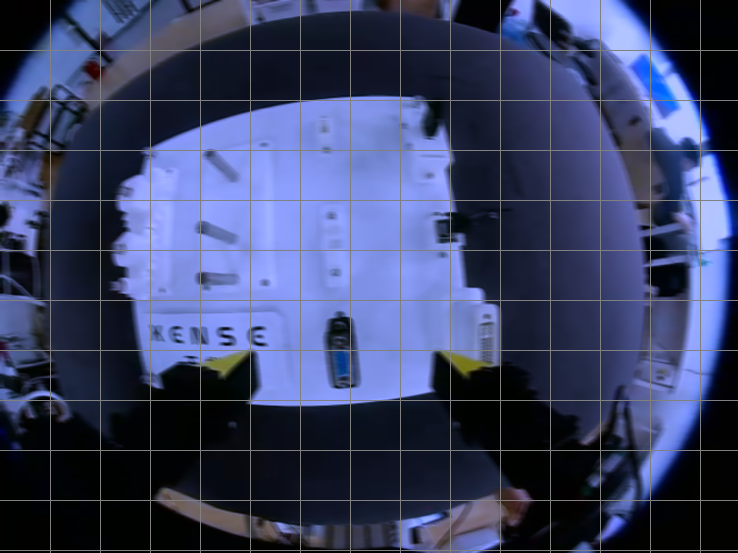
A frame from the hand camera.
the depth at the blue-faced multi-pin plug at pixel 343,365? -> That's 12.0 cm.
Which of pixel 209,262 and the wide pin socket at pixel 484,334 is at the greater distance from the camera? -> Looks like pixel 209,262.
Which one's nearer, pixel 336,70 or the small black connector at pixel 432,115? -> The small black connector at pixel 432,115 is the nearer one.
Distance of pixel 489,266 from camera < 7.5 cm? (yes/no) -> No
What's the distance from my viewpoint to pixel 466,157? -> It's roughly 18.8 cm from the lens.
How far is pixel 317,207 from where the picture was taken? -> Roughly 17.2 cm.
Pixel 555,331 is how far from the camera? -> About 18.1 cm.
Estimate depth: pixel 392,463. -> It's 16.8 cm away.
